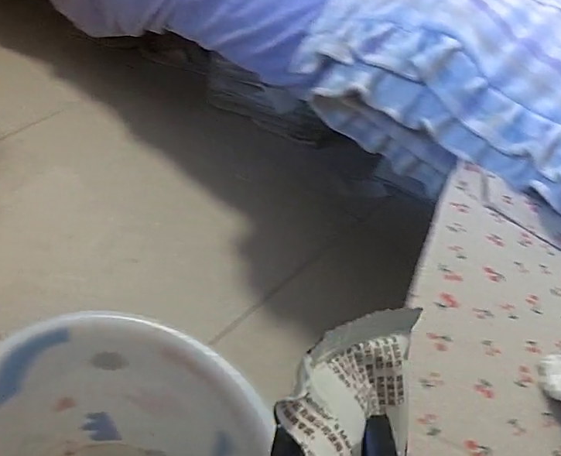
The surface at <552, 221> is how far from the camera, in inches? 16.4 inches
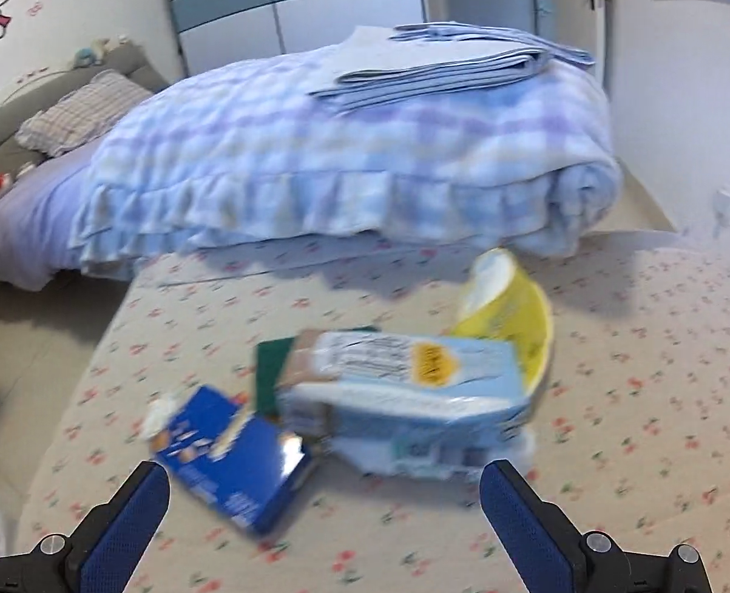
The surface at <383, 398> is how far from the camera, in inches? 6.4 inches
